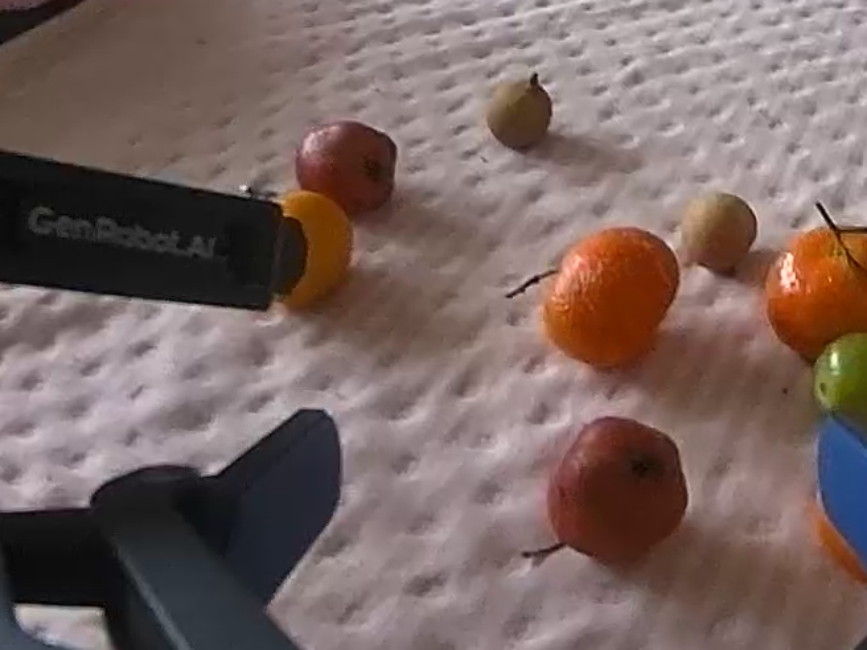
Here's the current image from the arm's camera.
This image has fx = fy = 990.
1. Which is the more faraway one, the small orange fruit near [613, 288] or the red fruit near [349, 164]?
1) the red fruit
2) the small orange fruit
1)
2. What's the minimum gripper opening that fits around the small orange fruit near [613, 288]?
1) 1.5 cm
2) 6.3 cm
3) 3.1 cm
4) 12.8 cm
3)
